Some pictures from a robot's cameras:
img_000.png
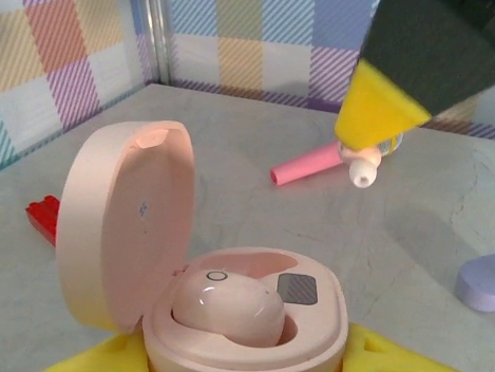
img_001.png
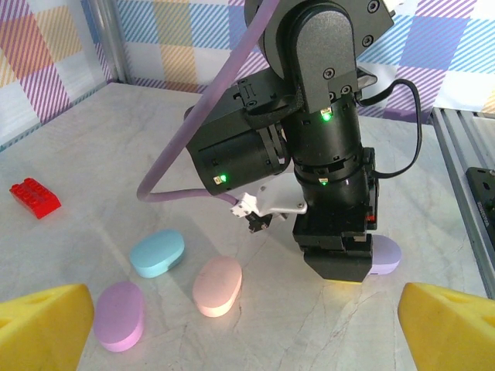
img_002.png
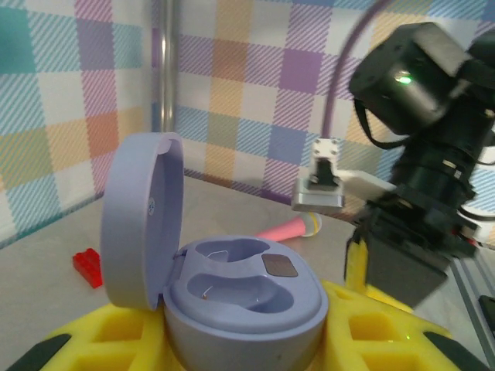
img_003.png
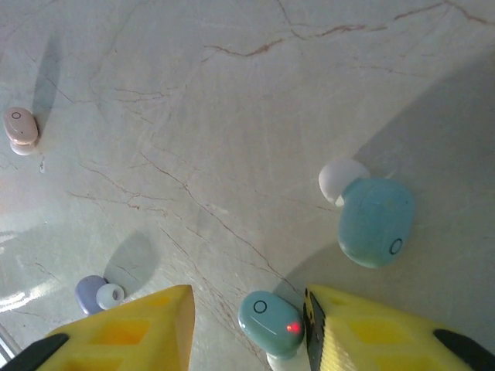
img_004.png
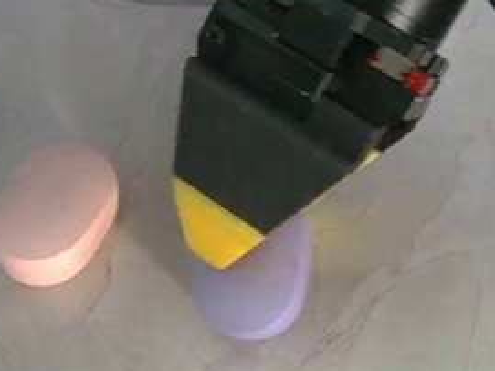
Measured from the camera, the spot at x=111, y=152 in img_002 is 68.9 cm away.
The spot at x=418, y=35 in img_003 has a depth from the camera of 6.9 cm.
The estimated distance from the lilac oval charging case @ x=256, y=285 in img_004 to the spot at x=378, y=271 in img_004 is 6.0 cm.
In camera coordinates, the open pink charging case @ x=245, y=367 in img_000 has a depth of 6.2 cm.
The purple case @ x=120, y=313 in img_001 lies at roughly 26.8 cm from the camera.
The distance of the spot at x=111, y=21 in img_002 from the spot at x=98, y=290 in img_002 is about 50.9 cm.
